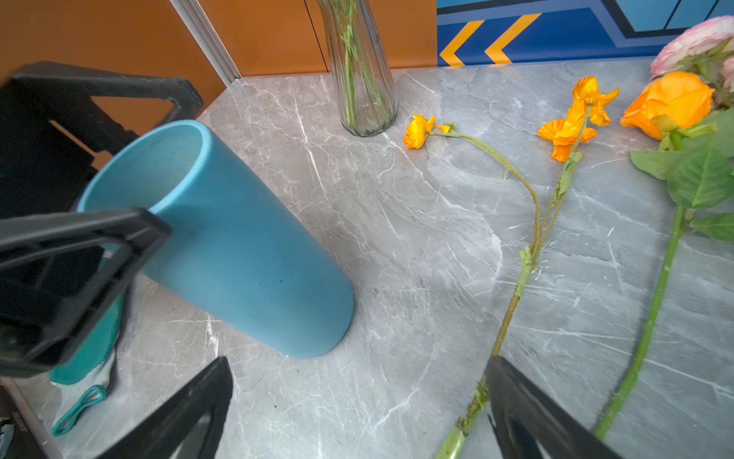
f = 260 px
If the blue cup were put where the vase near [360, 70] is and the vase where the blue cup is, would the vase be moving away from the camera?
A. no
B. yes
A. no
After a horizontal flip of the image, would the blue cup sit on the left side of the vase?
A. no
B. yes
A. no
If this photo were flipped vertically, would the blue cup appear on the right or left side of the gripper?
A. right
B. left
B. left
A rope from the camera is just long enough to reach the vase. Would it reach the blue cup too?
A. yes
B. no
A. yes
